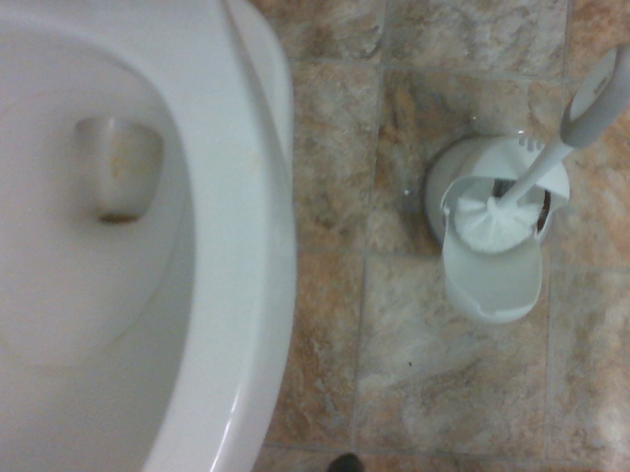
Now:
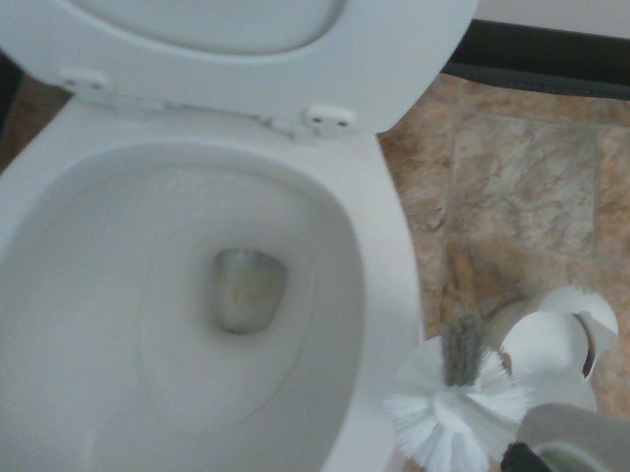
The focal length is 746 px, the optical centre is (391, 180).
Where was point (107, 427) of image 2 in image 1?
out of view
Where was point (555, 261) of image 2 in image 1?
[514, 86]
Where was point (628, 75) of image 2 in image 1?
out of view
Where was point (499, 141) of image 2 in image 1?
out of view
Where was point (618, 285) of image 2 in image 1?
[589, 110]
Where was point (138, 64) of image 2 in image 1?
out of view
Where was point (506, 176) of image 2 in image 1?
out of view
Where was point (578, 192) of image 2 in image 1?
out of view
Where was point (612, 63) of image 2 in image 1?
out of view
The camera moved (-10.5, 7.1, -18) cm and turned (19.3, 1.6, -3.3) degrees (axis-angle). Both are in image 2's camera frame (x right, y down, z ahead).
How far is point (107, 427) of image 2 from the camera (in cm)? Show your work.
Same point in image 1: out of view, so can't triangulate
Depth ≈ 65.6 cm
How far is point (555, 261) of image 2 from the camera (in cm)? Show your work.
Same point in image 1: (514, 86)
Lens distortion: small
Without the rotation = (514, 86) rotated by (-19.3, -1.6, 3.3) degrees = (492, 347)
Parallax in y = 347 - 261 = 86 px
Pixels from centre = 347 - 180 = 167 px
Depth = (focal length * move down - pixels from centre * move ahead) / parallax = (746 * 7.1 - 167 * (-18)) / 86 = (5296.6 - (-3006)) / 86 = 8302.6 / 86 = 96.5 cm
